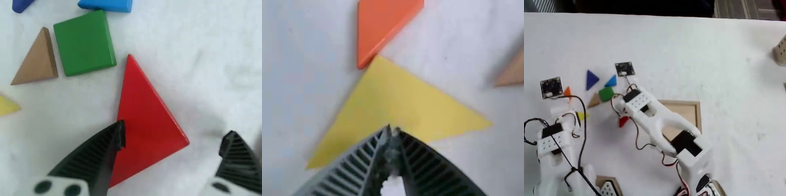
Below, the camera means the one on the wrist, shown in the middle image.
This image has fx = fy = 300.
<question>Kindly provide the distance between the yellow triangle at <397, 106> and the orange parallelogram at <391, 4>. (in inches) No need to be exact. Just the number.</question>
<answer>2</answer>
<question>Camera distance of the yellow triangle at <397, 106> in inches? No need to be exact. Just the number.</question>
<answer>6</answer>
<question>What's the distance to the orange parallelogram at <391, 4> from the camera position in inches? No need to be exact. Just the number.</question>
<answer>6</answer>
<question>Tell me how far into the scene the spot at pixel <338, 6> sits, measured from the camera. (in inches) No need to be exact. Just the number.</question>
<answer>6</answer>
